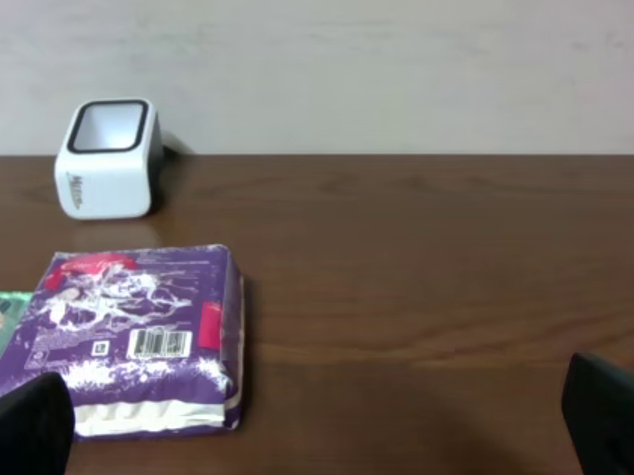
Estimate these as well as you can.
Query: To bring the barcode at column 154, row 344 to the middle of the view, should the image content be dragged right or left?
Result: right
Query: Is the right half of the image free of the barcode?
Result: yes
